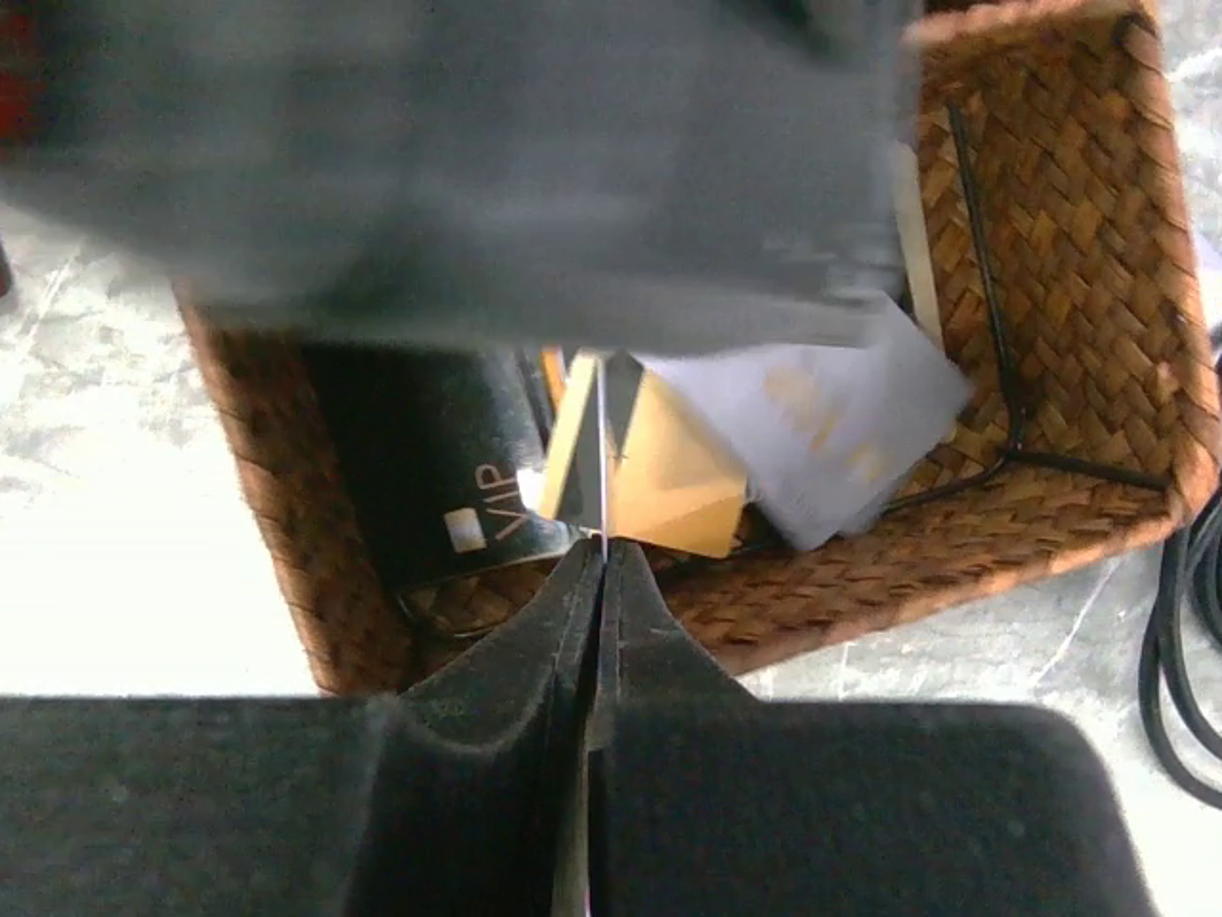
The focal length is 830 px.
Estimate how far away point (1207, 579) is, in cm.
25.3
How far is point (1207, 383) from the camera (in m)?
0.173
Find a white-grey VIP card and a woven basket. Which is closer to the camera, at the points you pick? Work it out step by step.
White-grey VIP card: pixel (827, 415), depth ≈ 21.8 cm
Woven basket: pixel (1047, 106), depth ≈ 19.8 cm
Depths: 19.8 < 21.8
Closer: woven basket
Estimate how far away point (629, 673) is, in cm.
8.6
